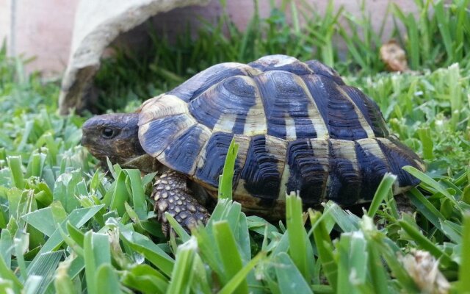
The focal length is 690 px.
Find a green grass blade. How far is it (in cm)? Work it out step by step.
Location: (297, 233)
Edges: (291, 192), (305, 278)
Span in pixels = √((305 - 291)² + (278 - 192)²) = 87 px
Real span ≈ 3.2 cm
Depth = focal length × real span / span in pixels = 690 × 3.2 / 87 = 25.4 cm
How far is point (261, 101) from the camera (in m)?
0.328
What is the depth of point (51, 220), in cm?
30.1
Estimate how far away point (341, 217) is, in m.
0.282
